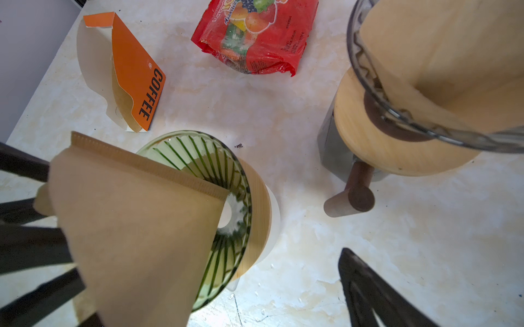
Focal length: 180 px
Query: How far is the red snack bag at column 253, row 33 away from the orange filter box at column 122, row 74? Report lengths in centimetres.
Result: 19.6
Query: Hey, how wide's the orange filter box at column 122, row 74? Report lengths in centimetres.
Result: 9.4
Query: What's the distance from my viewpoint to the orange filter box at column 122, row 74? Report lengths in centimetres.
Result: 25.9
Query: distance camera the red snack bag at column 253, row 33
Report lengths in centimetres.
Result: 27.3
